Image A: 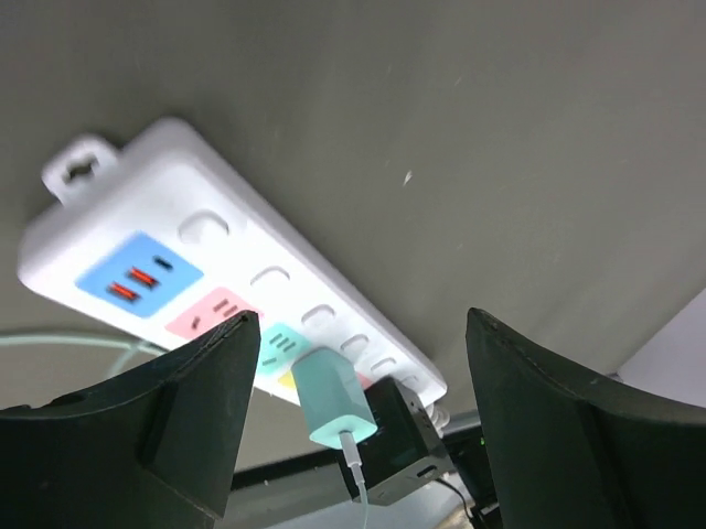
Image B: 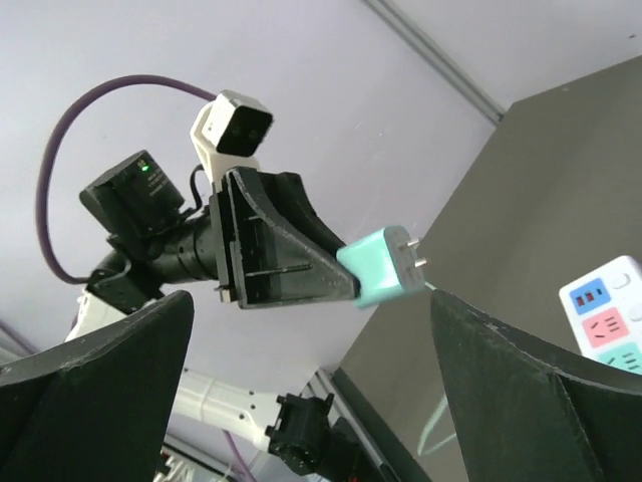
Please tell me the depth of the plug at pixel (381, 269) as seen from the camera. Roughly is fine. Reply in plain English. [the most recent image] About 0.23 meters.
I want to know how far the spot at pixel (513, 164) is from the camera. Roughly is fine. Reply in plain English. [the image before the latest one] 0.25 meters or so.
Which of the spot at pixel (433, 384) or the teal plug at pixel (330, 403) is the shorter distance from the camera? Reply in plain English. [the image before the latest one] The teal plug at pixel (330, 403) is the nearer one.
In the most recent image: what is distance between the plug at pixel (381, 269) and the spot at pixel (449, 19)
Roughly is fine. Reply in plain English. Straight line: 0.77 meters.
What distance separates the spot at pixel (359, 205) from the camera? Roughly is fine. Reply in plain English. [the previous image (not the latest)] 0.22 meters or so.
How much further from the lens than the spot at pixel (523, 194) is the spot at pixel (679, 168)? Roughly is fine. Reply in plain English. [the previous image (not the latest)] Looks like 0.05 meters.
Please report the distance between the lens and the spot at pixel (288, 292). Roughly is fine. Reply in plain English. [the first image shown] 0.20 meters.
